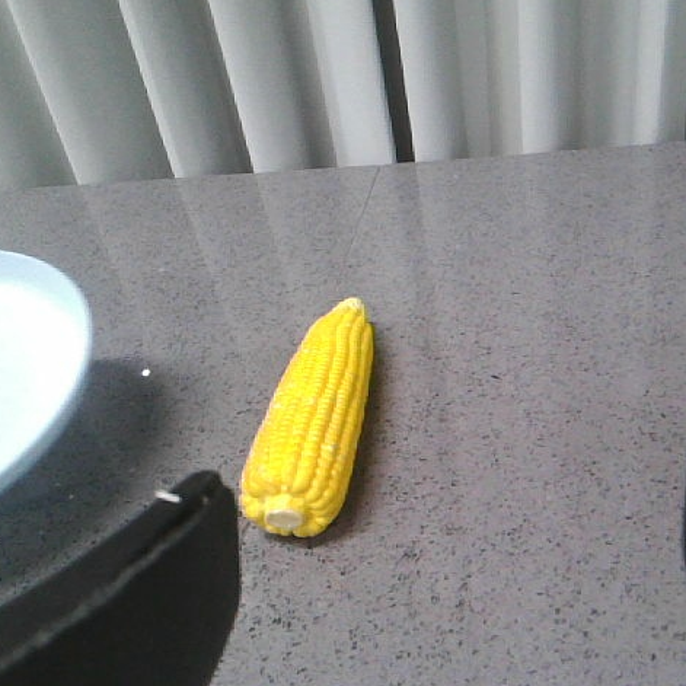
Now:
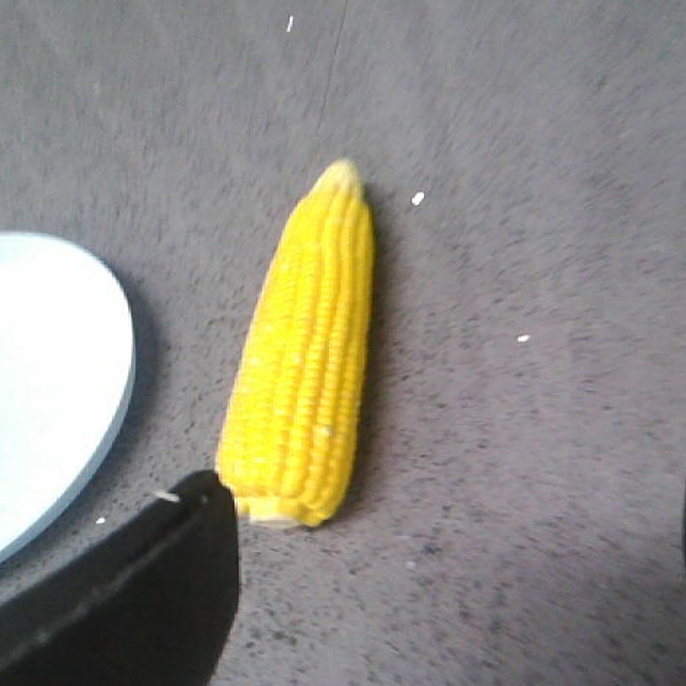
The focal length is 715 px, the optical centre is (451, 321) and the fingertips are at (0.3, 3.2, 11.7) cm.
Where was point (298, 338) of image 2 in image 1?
[313, 389]
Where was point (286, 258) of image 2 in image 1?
[307, 346]
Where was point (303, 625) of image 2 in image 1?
[298, 612]
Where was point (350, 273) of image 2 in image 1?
[355, 356]
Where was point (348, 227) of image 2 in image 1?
[356, 330]
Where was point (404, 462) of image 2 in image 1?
[389, 498]
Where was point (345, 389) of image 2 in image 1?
[347, 428]
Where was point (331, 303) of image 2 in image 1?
[340, 371]
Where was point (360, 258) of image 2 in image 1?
[363, 350]
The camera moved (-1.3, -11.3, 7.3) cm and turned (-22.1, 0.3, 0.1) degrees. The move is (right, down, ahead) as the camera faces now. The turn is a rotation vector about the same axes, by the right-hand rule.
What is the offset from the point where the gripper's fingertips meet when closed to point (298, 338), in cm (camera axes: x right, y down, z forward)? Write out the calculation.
In image 1: (313, 389)
Lens distortion: small
Without the rotation = (313, 389) rotated by (22.1, -0.3, -0.1) degrees = (303, 107)
Disparity in y = 107 − 338 = -231 px
Pixels from centre = 107 − 321 = -214 px
Depth = (focal length × move down − pixels from centre × move ahead) / disparity = (715 × (-11.3) − (-214) × 7.3) / (-231) = (-8079.5 − (-1562.2)) / (-231) = -6517.3 / (-231) = 28.2 cm
Right of the camera = (x − centre x) × depth / focal length = (298 − 451) × 28.2 / 715 = -6.0 cm
Down from the camera = (y − centre y) × depth / focal length = (338 − 321) × 28.2 / 715 = 0.7 cm
Offset = (right, down, depth) − fingertips = (-6.0, 0.7, 28.2) − (0.3, 3.2, 11.7) = (-6.3, -2.5, 16.5) cm
Between the fingers? no
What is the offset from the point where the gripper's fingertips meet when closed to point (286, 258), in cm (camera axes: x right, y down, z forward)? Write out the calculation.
In image 1: (307, 346)
Lens distortion: small
Without the rotation = (307, 346) rotated by (22.1, -0.3, -0.1) degrees = (293, 60)
Disparity in y = 60 − 258 = -198 px
Pixels from centre = 60 − 321 = -261 px
Depth = (focal length × move down − pixels from centre × move ahead) / disparity = (715 × (-11.3) − (-261) × 7.3) / (-198) = (-8079.5 − (-1905.3)) / (-198) = -6174.2 / (-198) = 31.2 cm
Right of the camera = (x − centre x) × depth / focal length = (286 − 451) × 31.2 / 715 = -7.2 cm
Down from the camera = (y − centre y) × depth / focal length = (258 − 321) × 31.2 / 715 = -2.7 cm
Offset = (right, down, depth) − fingertips = (-7.2, -2.7, 31.2) − (0.3, 3.2, 11.7) = (-7.5, -5.9, 19.5) cm
Between the fingers? no
